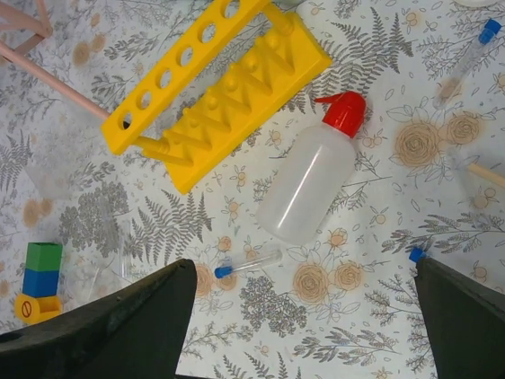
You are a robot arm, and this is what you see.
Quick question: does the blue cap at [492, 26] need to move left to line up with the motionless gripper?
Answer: Yep
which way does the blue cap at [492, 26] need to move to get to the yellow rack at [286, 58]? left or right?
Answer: Left
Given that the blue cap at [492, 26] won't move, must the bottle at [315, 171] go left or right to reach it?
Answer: Right
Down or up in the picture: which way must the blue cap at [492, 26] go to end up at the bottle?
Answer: Down
